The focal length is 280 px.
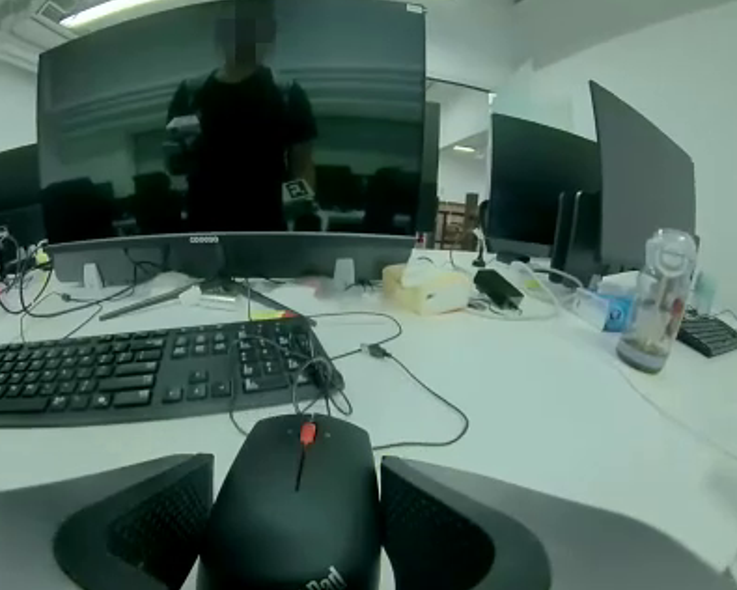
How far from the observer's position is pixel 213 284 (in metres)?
0.427

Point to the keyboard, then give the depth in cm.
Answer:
(107,370), 16.2 cm

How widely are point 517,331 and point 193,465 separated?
17.64 inches

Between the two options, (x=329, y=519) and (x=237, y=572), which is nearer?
(x=237, y=572)

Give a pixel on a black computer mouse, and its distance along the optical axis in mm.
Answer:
(290, 536), 66 mm

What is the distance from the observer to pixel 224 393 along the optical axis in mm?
179

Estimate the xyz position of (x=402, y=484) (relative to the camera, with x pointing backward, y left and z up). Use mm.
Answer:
(-86, -14, -65)

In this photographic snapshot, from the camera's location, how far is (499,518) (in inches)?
2.25

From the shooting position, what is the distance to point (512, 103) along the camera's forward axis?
2646mm

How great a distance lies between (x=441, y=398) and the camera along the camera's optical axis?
24.6cm

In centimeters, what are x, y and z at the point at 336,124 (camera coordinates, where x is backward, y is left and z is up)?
(-34.9, 3.4, 22.9)

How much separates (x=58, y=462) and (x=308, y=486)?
0.585 ft

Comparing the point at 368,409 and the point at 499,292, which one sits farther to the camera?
the point at 499,292

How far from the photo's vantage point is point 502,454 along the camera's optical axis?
0.188 metres

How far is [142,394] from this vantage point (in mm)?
153

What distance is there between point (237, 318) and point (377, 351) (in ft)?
0.656

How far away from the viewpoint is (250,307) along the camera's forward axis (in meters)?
0.388

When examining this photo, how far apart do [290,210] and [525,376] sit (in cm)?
35.7

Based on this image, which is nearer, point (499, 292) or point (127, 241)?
point (127, 241)
